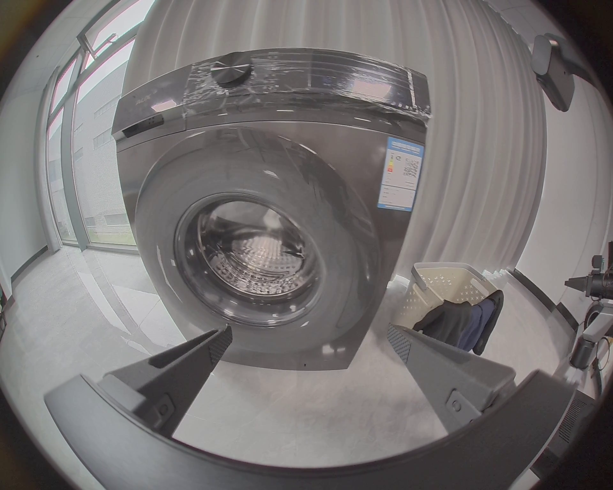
I want to know how far the spot at pixel <446, 179> is from the camera. Answer in a sentence.
=> In camera coordinates, the spot at pixel <446, 179> has a depth of 27.5in.
Of the spot at pixel <334, 292> and the blue-edged label at <400, 174>, which sits deeper in the scene? Answer in a sentence.
=> Of the spot at pixel <334, 292> and the blue-edged label at <400, 174>, the more distant from the viewpoint is the spot at pixel <334, 292>.
Estimate how far from the lens the spot at pixel <296, 309> is. Answer in a sentence.
=> The distance between the lens and the spot at pixel <296, 309> is 14.4in.
I want to know how far the spot at pixel <336, 264> is from the camera. Answer in a sentence.
=> Measured from the camera, the spot at pixel <336, 264> is 11.3in away.
Camera distance of the spot at pixel <190, 159>? Tell me briefly.
=> The depth of the spot at pixel <190, 159> is 7.9in.
The spot at pixel <327, 114> — depth? Answer in a sentence.
=> The distance from the camera to the spot at pixel <327, 114> is 7.4in.
